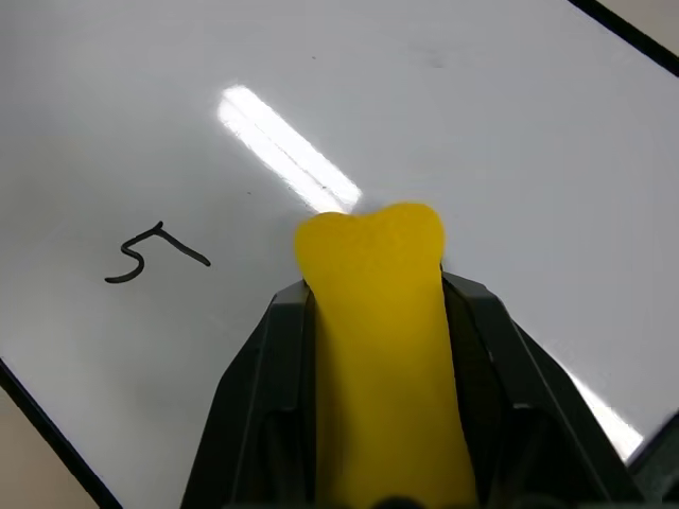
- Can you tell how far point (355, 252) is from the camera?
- 9.1 centimetres
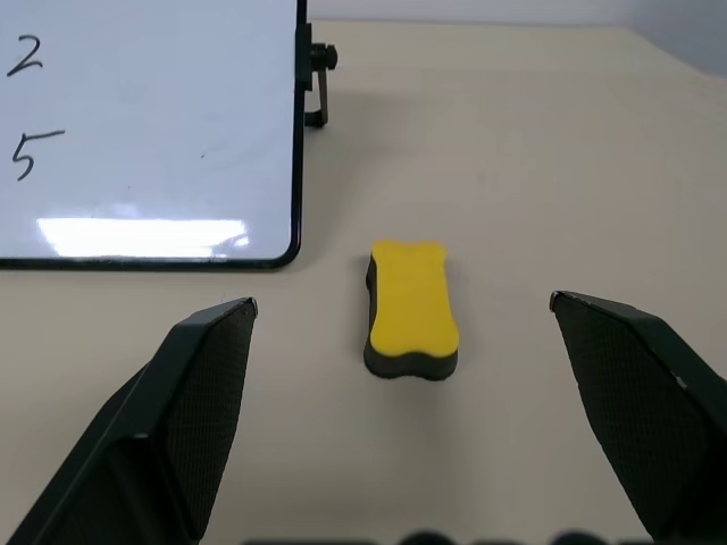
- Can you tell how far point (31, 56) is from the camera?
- 22.9 centimetres
